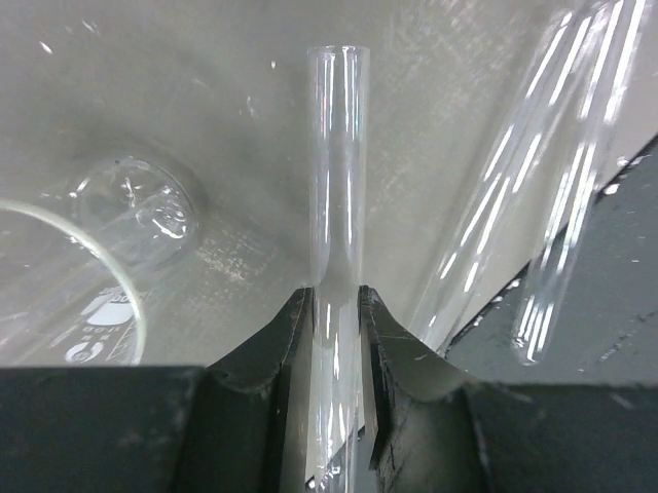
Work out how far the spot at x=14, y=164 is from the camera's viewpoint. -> roughly 143 millimeters
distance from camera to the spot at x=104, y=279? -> roughly 160 millimeters
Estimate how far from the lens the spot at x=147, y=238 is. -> roughly 157 millimeters
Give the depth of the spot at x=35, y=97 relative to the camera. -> roughly 135 millimeters
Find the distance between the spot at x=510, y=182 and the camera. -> roughly 158 millimeters
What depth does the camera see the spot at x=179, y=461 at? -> roughly 30 millimeters
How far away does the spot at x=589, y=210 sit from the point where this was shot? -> roughly 164 millimeters
